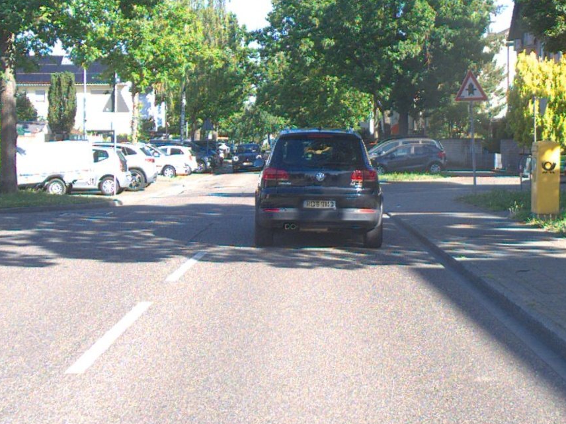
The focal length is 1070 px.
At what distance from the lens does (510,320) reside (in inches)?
356

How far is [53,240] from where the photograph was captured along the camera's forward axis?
16.7 meters

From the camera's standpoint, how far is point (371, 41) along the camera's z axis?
55167 millimetres

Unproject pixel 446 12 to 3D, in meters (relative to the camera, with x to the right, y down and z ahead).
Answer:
(8.16, -9.48, 52.54)

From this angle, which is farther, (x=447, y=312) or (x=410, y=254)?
(x=410, y=254)

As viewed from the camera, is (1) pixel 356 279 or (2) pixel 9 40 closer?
(1) pixel 356 279

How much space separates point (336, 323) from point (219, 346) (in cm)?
139

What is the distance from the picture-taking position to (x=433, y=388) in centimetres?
659

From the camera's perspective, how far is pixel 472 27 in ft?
195

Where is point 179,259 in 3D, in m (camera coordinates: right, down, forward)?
(-1.28, 0.56, 13.40)

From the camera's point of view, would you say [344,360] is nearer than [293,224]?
Yes

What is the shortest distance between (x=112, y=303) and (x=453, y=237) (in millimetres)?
7087

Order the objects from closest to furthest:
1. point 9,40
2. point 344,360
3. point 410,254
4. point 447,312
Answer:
point 344,360 < point 447,312 < point 410,254 < point 9,40

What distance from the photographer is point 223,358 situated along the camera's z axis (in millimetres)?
7394

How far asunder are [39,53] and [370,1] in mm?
26518

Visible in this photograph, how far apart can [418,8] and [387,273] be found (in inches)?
1504

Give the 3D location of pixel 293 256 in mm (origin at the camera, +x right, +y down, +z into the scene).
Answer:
(130, 542, 13723)

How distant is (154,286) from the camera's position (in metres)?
11.0

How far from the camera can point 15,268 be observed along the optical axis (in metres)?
13.2

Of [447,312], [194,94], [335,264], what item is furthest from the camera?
[194,94]

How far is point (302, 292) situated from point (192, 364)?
346 cm

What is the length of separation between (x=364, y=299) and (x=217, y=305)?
1.40 m

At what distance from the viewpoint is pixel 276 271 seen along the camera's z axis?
1232cm
